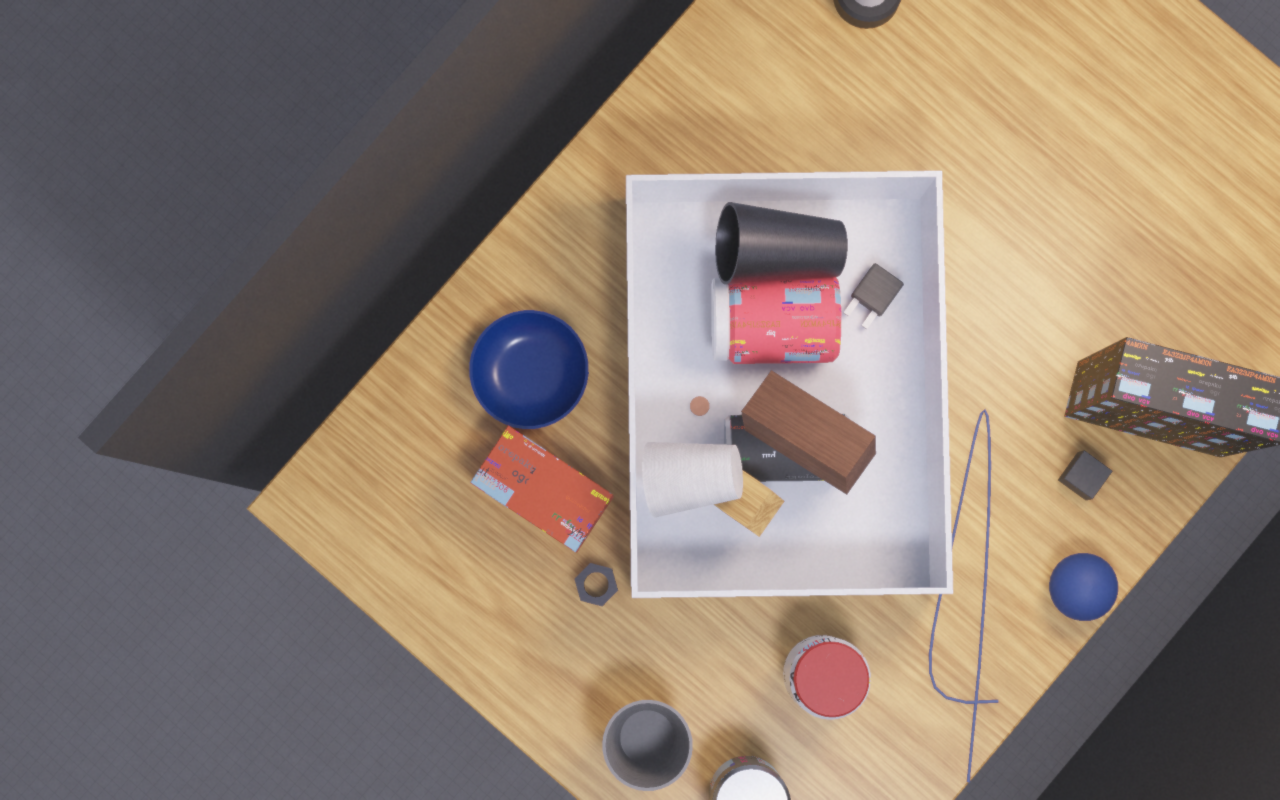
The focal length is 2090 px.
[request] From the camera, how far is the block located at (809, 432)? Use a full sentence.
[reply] The block located at (809, 432) lies at roughly 1.95 m from the camera.
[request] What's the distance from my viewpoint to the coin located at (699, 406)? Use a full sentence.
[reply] Seen from the camera, the coin located at (699, 406) lies at a depth of 2.08 m.
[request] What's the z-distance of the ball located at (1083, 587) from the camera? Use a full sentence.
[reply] Measured from the camera, the ball located at (1083, 587) is 2.00 m away.
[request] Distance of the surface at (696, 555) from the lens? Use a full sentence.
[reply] The distance between the lens and the surface at (696, 555) is 2.07 m.
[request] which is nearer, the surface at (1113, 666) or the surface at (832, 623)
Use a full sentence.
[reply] Between the surface at (832, 623) and the surface at (1113, 666), the nearer to the camera turns out to be the surface at (832, 623).
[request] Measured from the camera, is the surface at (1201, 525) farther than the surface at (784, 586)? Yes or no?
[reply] Yes
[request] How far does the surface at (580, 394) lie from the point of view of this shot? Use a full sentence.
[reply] The distance from the camera to the surface at (580, 394) is 2.06 m.
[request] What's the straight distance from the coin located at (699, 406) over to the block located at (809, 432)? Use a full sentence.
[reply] A string stretched from the coin located at (699, 406) to the block located at (809, 432) would measure 0.16 m.
